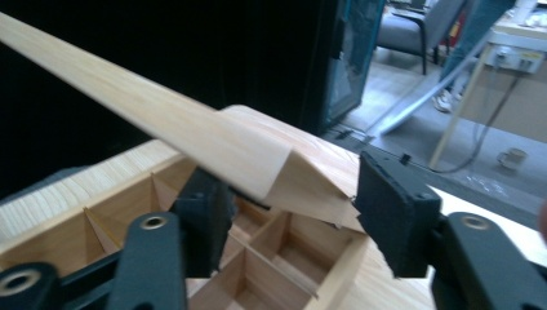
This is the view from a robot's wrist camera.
Q: Camera distance of the surface at [208, 184], in metres? Round it.
A: 0.08 metres
Q: Camera distance of the surface at [468, 224], in metres? Round it.
A: 0.07 metres
Q: Camera distance of the surface at [521, 164], in metres? Round it.
A: 1.66 metres
Q: Camera distance of the surface at [431, 100], in metres? Round it.
A: 2.34 metres
